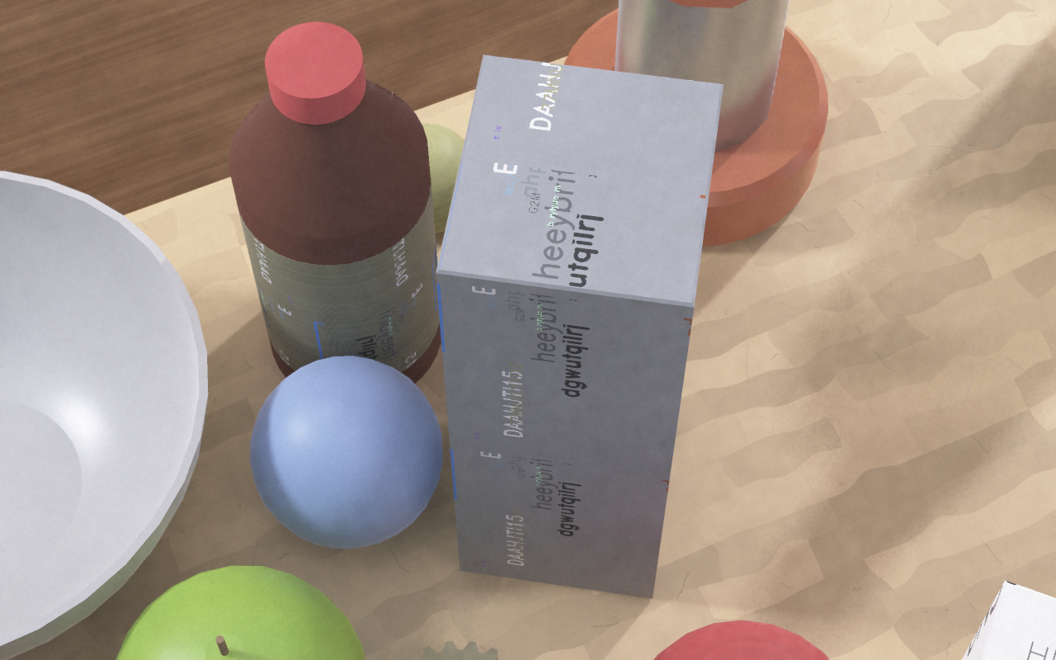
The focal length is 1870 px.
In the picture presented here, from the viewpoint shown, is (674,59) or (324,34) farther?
(674,59)

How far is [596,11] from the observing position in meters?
1.327

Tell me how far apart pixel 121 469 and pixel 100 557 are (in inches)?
1.45

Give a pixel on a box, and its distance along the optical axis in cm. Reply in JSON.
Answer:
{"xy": [571, 316], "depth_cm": 50.1}

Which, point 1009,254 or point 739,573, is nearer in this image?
point 739,573

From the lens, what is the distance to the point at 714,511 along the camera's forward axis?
67.3 centimetres

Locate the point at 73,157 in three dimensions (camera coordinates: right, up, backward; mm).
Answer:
(-296, 112, -1214)

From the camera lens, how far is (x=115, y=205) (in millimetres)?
1272

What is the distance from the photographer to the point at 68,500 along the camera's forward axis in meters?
0.671

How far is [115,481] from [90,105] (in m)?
0.560

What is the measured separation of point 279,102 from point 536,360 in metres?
0.122

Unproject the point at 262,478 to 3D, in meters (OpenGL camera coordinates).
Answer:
(-0.089, -0.050, -0.630)

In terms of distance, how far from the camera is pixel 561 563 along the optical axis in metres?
0.641

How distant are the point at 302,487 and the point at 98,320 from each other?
118 mm

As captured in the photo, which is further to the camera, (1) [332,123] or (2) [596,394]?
(1) [332,123]

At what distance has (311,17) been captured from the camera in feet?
3.945

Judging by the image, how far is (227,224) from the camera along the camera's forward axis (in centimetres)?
73.8

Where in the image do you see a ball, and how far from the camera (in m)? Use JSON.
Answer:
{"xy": [346, 452], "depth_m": 0.615}

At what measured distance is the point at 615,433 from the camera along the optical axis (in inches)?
21.82
